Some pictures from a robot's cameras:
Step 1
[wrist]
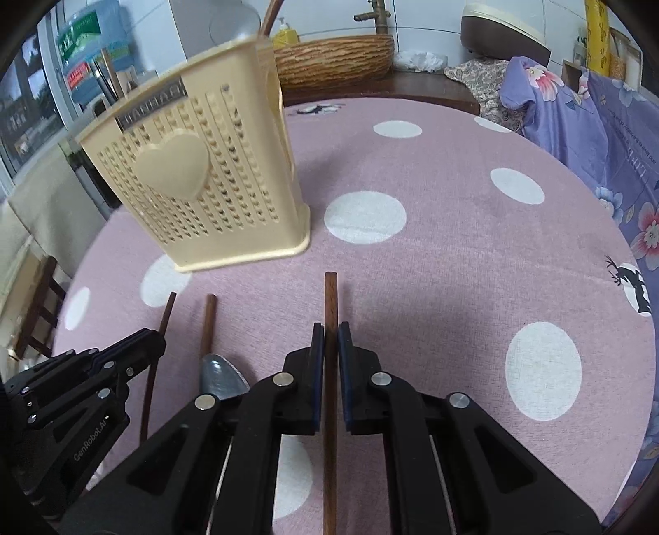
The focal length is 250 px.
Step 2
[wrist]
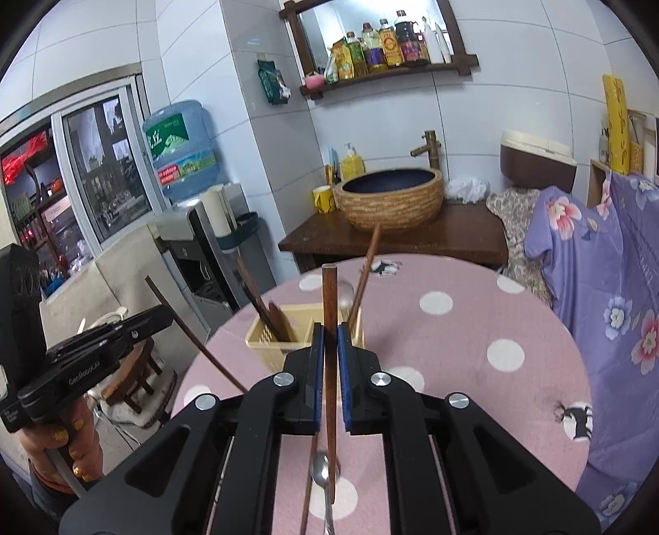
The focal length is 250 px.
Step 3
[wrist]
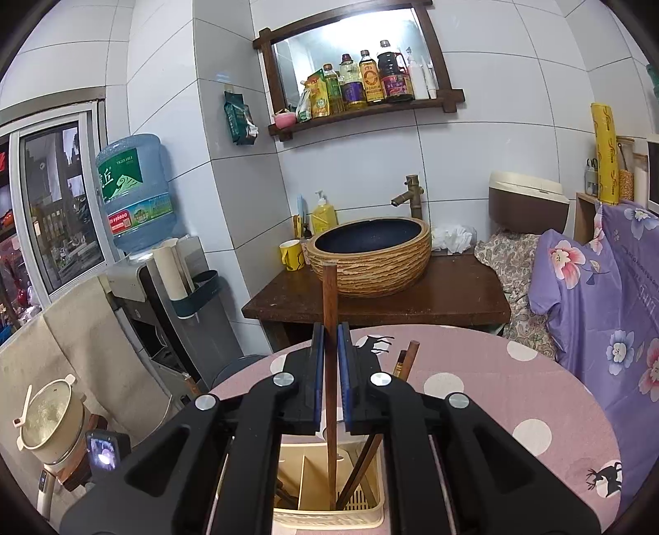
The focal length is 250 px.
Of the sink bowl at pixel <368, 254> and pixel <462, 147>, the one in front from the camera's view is the sink bowl at pixel <368, 254>.
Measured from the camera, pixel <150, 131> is 0.69 m away.
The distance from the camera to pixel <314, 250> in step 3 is 0.71 m.
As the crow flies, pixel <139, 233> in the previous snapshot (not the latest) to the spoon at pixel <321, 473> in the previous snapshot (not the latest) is 1.10 m.
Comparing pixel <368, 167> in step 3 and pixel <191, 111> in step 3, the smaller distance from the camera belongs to pixel <191, 111> in step 3.
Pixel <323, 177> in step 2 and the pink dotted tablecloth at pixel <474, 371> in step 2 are 1.07 m apart.
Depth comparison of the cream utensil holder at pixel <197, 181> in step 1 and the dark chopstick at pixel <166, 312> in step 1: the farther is the dark chopstick.
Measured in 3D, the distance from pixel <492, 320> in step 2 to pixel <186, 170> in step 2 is 1.01 m.
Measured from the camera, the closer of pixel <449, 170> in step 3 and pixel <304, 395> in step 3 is pixel <304, 395> in step 3.
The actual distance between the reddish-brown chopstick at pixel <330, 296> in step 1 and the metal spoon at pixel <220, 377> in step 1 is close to 0.08 m.
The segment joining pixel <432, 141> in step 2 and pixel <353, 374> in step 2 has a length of 0.96 m.
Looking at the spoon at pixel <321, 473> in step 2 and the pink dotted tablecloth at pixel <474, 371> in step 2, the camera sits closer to the spoon.
